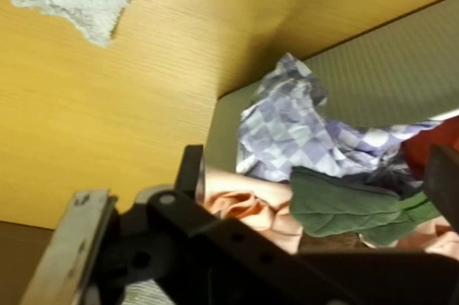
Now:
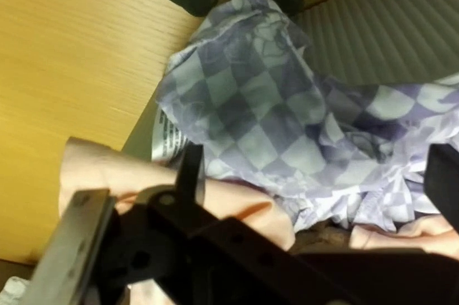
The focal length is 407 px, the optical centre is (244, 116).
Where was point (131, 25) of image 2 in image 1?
[196, 65]
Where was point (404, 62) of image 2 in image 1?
[388, 111]
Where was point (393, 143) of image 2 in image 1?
[379, 159]
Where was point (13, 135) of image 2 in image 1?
[103, 143]
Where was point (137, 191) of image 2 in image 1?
[232, 190]
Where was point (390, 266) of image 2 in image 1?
on the gripper
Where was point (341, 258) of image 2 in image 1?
on the gripper
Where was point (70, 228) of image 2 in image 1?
on the gripper
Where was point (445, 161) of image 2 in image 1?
on the gripper
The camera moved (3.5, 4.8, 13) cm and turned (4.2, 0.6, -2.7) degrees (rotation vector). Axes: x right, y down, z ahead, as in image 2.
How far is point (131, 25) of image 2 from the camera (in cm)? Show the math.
In image 1: (196, 65)
Lens distortion: small
Corrected for the turn = (196, 65) rotated by (-4.2, -0.6, 2.7) degrees = (194, 93)
Disparity in y = 93 - 25 = 68 px
Pixels from centre = 93 - 116 = -23 px
Depth = (focal length · move down - pixels from centre · move ahead) / disparity = (407 · 4.8 - (-23) · 13) / 68 = (1953.6 - (-299)) / 68 = 2252.6 / 68 = 33.1 cm
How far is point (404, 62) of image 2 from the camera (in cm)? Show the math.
In image 1: (388, 111)
Lens distortion: small
Corrected for the turn = (388, 111) rotated by (-4.2, -0.6, 2.7) degrees = (383, 148)
Disparity in y = 148 - 62 = 86 px
Pixels from centre = 148 - 116 = 32 px
Depth = (focal length · move down - pixels from centre · move ahead) / disparity = (407 · 4.8 - 32 · 13) / 86 = (1953.6 - 416) / 86 = 1537.6 / 86 = 17.9 cm
